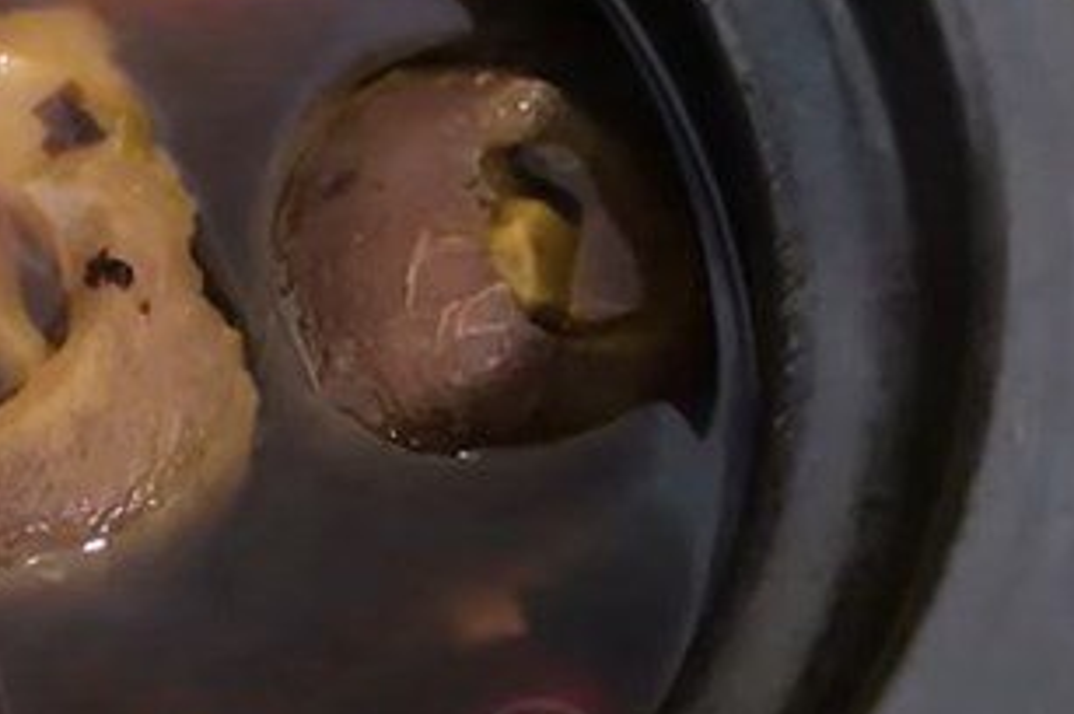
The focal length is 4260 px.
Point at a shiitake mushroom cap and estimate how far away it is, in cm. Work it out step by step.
Pixel: (481, 264)
Endpoints: (288, 180), (697, 355)
Size in the image = √((697 - 288)² + (355 - 180)²) = 445 px
Physical size ≈ 4.9 cm
Distance = focal length × physical size / size in the image = 4260 × 4.9 / 445 = 46.9 cm
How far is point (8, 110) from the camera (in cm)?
49.1
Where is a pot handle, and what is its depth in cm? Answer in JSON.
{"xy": [1065, 425], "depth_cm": 41.0}
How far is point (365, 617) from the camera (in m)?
0.465
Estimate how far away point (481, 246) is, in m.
0.468
